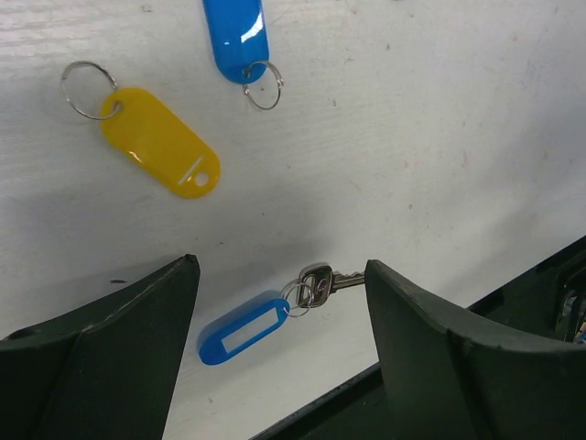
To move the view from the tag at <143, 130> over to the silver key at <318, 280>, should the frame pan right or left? right
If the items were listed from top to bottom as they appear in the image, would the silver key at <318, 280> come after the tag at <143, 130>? yes
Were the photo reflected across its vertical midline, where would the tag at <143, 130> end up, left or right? right
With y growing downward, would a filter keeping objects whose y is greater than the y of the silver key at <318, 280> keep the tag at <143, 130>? no
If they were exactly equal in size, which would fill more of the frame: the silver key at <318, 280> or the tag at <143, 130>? the tag
